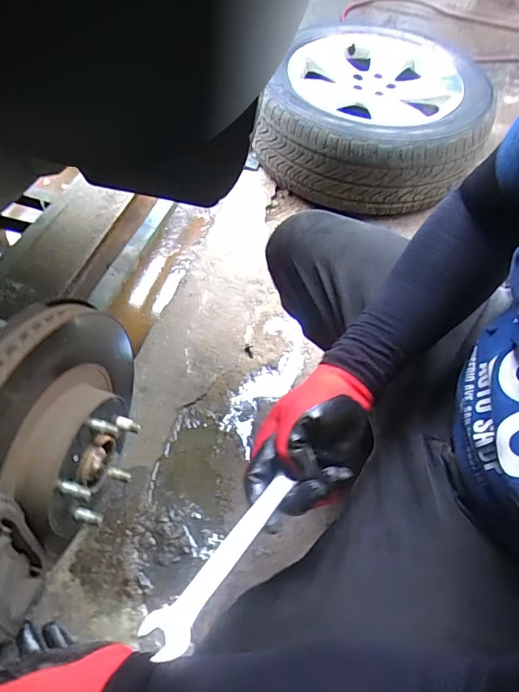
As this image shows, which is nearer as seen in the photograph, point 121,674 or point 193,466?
point 121,674

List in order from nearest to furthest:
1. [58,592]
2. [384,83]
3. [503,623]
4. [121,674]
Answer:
[121,674], [503,623], [58,592], [384,83]

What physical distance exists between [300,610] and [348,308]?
35.5cm

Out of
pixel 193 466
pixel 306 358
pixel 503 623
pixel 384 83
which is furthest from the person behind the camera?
pixel 384 83

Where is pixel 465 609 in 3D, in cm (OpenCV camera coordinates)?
(18.0, 23.0, 39.2)

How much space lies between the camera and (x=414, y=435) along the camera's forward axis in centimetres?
49.3

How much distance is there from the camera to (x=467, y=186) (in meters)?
0.424

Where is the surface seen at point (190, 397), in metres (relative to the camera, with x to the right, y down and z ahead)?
(-0.134, 0.100, 0.877)

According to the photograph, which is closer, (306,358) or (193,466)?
(193,466)

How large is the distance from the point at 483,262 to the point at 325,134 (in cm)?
78.5

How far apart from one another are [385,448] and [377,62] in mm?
1304

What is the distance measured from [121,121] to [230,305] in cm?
47.5

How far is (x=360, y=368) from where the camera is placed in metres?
0.423

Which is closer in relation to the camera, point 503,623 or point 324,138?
point 503,623

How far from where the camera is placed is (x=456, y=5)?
2.117 meters

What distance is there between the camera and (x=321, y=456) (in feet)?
1.341

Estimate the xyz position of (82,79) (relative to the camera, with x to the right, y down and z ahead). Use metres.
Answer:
(-0.202, -0.304, 0.516)

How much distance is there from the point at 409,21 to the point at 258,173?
1398 mm

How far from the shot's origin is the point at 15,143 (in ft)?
1.986

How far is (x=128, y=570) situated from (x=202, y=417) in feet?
0.928

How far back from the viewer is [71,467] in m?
0.397

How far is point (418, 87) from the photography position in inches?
49.28

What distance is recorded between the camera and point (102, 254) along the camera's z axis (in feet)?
3.850
